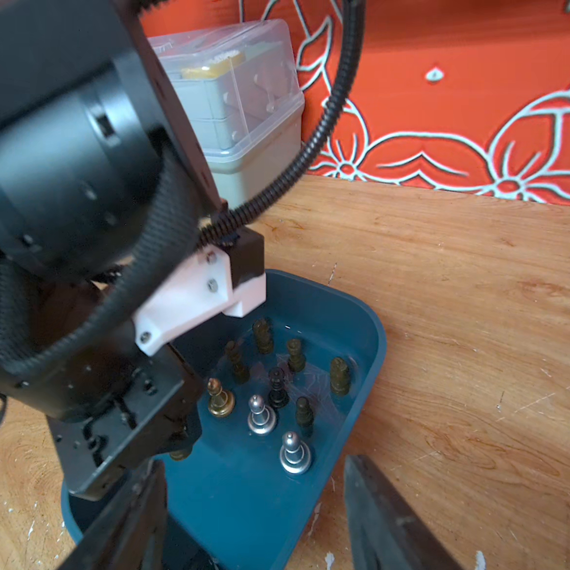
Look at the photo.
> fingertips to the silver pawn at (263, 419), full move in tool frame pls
right 0.5 cm, down 13.3 cm and forward 14.2 cm
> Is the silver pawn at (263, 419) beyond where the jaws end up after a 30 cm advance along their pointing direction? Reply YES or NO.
NO
